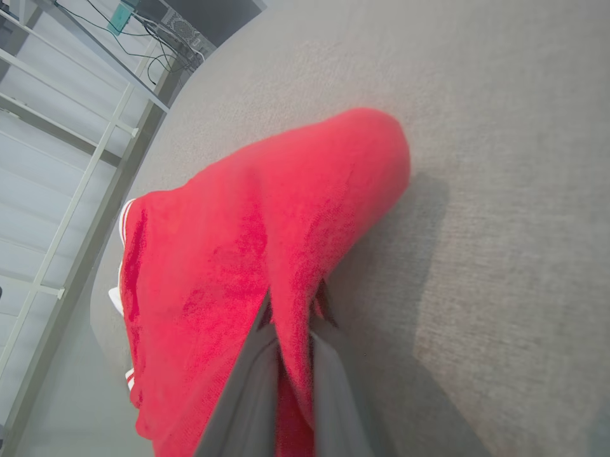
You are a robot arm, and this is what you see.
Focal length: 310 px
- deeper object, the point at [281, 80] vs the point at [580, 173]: The point at [281, 80].
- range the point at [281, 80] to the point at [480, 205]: 20 centimetres.
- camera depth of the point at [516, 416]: 8 centimetres.
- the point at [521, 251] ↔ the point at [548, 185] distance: 2 centimetres.
